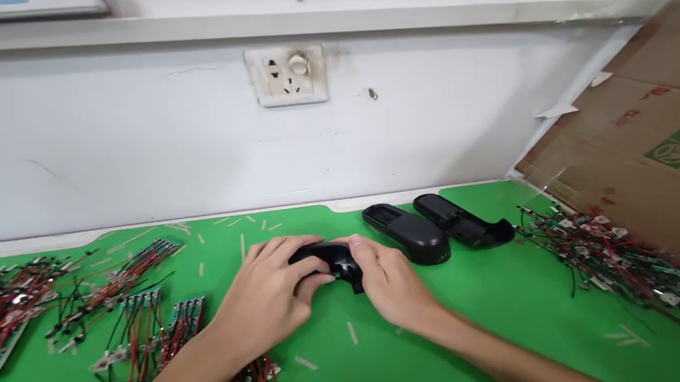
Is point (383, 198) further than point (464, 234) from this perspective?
Yes

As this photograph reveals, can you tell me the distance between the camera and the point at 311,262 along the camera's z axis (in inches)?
10.85

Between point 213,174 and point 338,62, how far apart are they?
0.280m

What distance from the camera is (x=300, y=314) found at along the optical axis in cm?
25.9

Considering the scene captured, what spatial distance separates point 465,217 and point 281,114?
1.068 feet

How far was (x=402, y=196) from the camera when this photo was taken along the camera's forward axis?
45.1 cm

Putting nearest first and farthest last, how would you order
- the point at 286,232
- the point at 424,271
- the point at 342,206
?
1. the point at 424,271
2. the point at 286,232
3. the point at 342,206

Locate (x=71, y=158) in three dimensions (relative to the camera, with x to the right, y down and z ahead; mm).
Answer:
(-354, -57, 319)

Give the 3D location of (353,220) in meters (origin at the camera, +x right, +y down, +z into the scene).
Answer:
(0.021, 0.060, 0.408)

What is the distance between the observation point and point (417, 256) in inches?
13.56

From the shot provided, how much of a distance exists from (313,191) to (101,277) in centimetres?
31.7

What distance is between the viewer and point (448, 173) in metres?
0.478

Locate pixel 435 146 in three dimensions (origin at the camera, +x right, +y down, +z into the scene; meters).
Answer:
(0.160, -0.101, 0.417)

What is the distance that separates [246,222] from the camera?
1.348 feet

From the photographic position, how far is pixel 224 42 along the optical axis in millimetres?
228

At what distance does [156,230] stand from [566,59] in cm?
67.9

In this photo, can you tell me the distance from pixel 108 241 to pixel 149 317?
182 millimetres

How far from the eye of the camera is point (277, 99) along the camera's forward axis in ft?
0.947

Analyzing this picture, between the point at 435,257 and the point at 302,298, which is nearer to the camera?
the point at 302,298

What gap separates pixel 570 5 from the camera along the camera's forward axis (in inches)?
9.50

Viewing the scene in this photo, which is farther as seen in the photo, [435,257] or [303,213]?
[303,213]

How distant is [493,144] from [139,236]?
0.609 metres

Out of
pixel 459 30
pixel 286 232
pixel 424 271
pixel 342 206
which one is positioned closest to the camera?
pixel 459 30
